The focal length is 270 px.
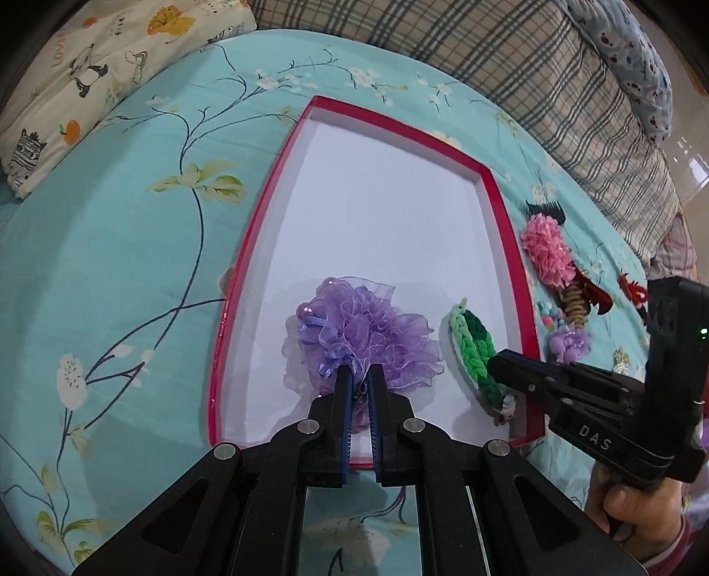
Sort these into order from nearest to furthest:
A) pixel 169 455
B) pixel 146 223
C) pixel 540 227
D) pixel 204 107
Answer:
1. pixel 169 455
2. pixel 146 223
3. pixel 204 107
4. pixel 540 227

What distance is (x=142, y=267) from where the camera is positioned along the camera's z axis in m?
0.134

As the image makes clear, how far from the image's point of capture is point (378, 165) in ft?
0.786

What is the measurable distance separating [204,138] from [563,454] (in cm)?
44.4

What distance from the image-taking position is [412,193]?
0.239 meters

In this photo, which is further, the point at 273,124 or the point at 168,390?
the point at 273,124

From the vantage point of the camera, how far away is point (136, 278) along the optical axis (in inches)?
5.11

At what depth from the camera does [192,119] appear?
187mm

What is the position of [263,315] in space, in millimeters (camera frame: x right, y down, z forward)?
(-54, 7, 155)

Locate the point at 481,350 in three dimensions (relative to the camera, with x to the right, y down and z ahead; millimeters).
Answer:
(90, 34, 185)

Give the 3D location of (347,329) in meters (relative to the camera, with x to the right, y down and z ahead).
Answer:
(-0.005, 0.013, 0.137)

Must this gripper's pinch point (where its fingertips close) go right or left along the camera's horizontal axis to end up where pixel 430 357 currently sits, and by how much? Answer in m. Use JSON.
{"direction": "right", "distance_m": 0.043}

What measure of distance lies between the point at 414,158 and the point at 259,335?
0.795 ft

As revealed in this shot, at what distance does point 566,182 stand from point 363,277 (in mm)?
547

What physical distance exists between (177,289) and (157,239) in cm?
4.2

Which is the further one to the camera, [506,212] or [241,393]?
[506,212]

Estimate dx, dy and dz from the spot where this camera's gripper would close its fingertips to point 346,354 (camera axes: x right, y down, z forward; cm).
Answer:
(-0.5, -1.1, -0.1)

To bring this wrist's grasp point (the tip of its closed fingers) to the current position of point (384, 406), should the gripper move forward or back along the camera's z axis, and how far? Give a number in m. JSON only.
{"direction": "back", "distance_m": 0.038}

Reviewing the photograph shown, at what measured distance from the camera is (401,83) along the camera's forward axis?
0.306 meters

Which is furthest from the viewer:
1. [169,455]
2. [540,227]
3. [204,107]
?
[540,227]

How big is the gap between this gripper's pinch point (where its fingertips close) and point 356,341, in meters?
0.017

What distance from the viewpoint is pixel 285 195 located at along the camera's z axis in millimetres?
192

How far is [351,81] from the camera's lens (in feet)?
0.910

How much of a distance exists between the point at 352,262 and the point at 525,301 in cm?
15.9

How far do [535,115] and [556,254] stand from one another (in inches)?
13.87

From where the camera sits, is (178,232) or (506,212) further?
(506,212)

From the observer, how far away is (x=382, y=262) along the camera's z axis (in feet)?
0.648
